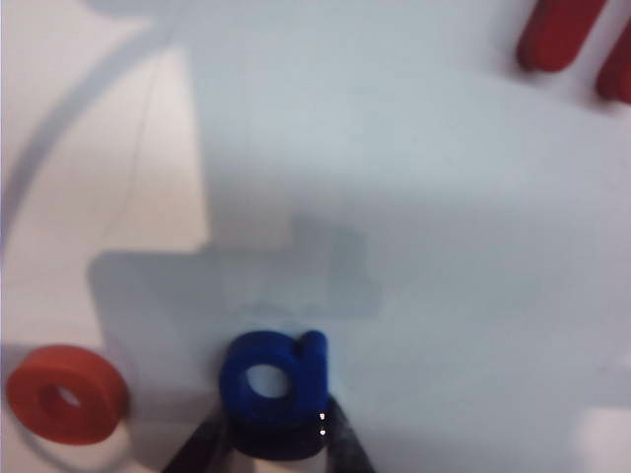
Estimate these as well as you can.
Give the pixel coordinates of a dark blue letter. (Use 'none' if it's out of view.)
x=274, y=385
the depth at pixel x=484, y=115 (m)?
About 0.067m.
